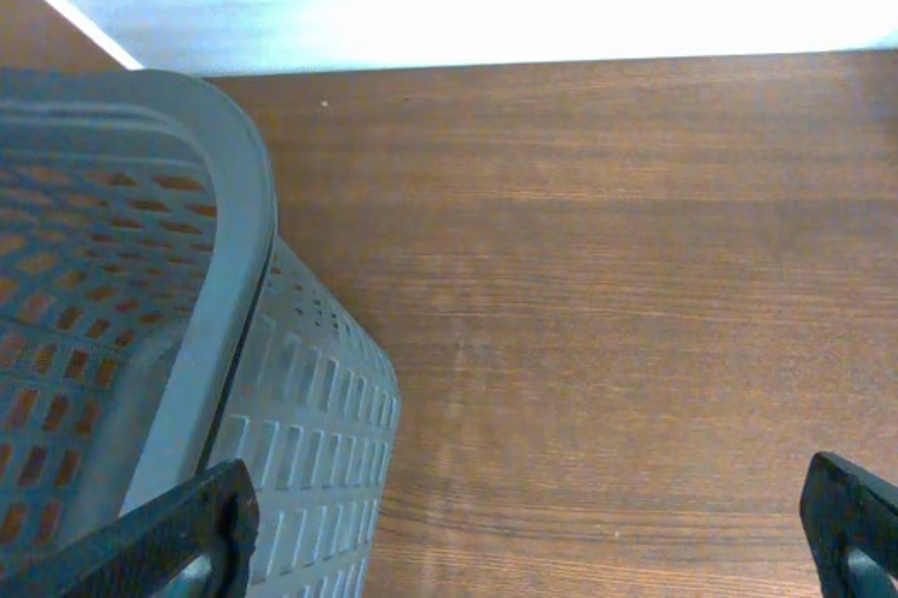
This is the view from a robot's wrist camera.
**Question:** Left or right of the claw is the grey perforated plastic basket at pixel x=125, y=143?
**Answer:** Looks like left.

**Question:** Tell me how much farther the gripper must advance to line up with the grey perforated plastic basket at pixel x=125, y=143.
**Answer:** Roughly 16.1cm ahead of the tips.

